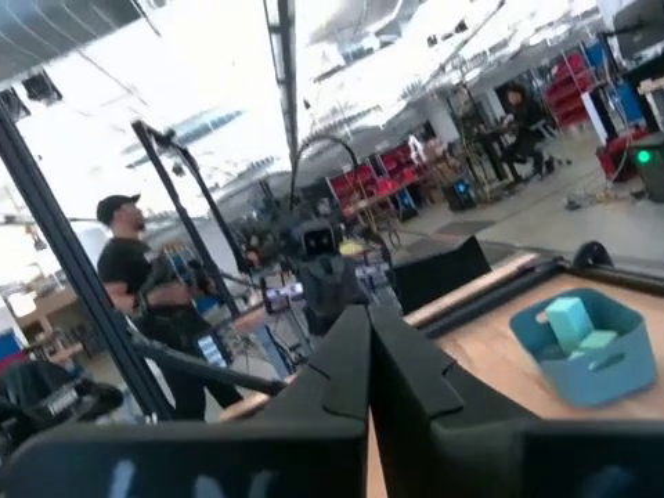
the spot at pixel (538, 109)-the spot at pixel (7, 262) closer to camera	the spot at pixel (7, 262)
est. distance the spot at pixel (450, 33) to the spot at pixel (38, 300)	5.4 metres
distance from camera to the spot at pixel (346, 180)	5.7 metres
the spot at pixel (38, 300) camera depth	4.4 metres
larger camera distance the spot at pixel (204, 448) or the spot at pixel (450, 33)	the spot at pixel (450, 33)
line length the spot at pixel (518, 151) to the spot at pixel (7, 262)	5.9 metres
